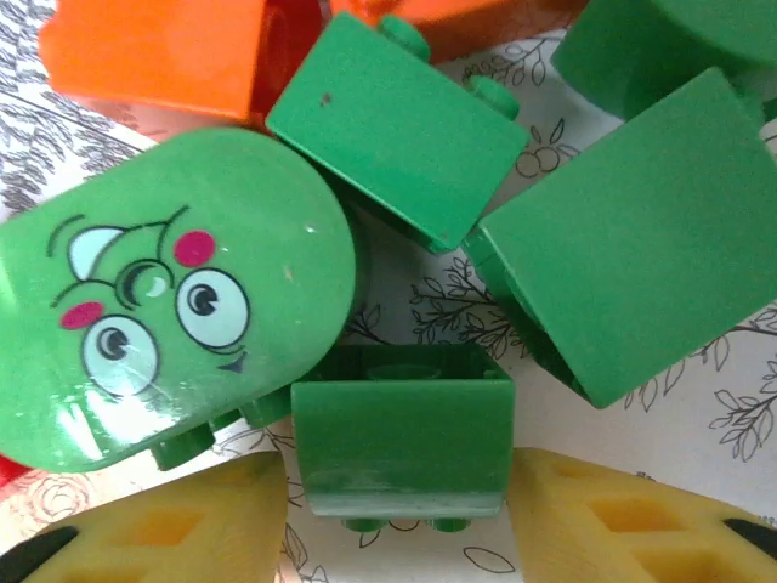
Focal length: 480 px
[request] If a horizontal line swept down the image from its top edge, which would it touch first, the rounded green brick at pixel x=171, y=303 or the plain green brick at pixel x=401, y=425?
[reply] The rounded green brick
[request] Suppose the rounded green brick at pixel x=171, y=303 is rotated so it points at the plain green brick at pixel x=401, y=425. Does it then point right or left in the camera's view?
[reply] Right
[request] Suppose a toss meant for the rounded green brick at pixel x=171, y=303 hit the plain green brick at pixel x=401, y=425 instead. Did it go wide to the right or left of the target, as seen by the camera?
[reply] Right
